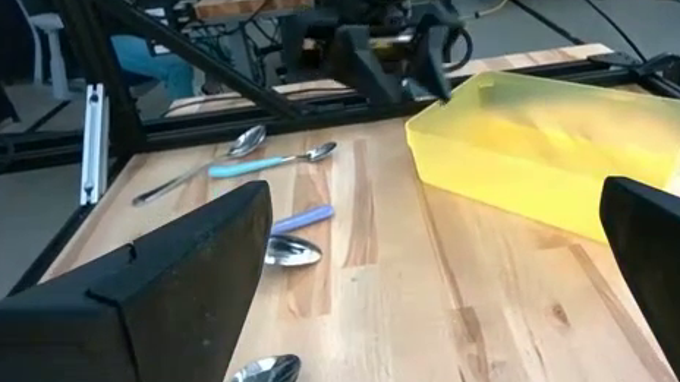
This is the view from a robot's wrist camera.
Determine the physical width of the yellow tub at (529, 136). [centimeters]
27.2 centimeters.
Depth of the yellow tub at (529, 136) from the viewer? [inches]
23.3 inches.
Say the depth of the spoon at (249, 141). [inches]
24.5 inches.
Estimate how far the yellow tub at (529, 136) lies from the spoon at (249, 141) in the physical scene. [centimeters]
35.6 centimeters.
